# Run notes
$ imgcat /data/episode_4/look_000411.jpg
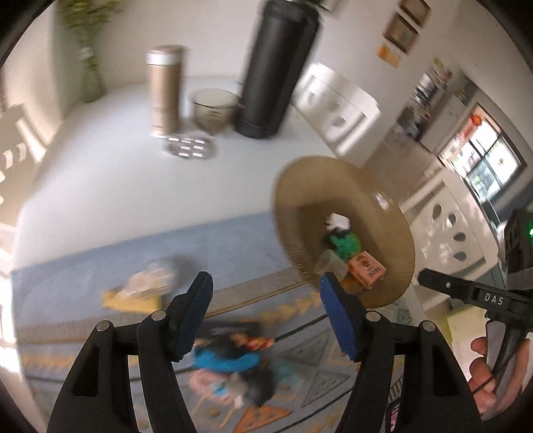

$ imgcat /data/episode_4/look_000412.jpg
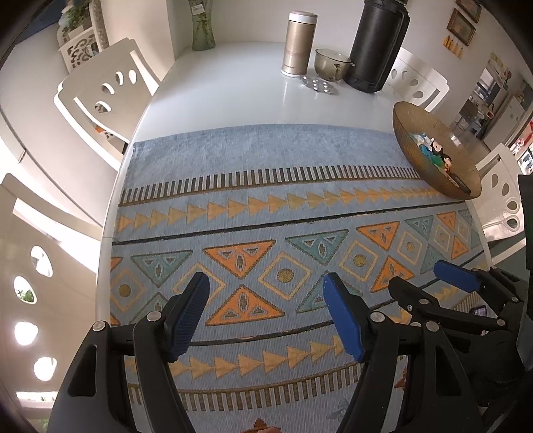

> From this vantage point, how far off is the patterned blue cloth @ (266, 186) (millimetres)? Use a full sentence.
The distance between the lens and the patterned blue cloth @ (266, 186) is 275 mm.
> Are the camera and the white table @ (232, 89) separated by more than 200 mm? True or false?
true
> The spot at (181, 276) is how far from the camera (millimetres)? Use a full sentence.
The spot at (181, 276) lies at roughly 215 mm from the camera.
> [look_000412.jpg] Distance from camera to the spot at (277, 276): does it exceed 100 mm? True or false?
true
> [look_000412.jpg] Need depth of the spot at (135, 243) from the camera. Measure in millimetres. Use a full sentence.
The depth of the spot at (135, 243) is 226 mm.
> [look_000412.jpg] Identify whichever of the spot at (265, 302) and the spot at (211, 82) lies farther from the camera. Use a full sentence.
Comparing the spot at (265, 302) with the spot at (211, 82), the object at greater depth is the spot at (211, 82).
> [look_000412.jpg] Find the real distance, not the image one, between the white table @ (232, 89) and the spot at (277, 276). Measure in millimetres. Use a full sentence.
Measured in 3D, the distance from the white table @ (232, 89) to the spot at (277, 276) is 408 mm.
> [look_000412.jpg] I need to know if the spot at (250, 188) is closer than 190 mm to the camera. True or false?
false
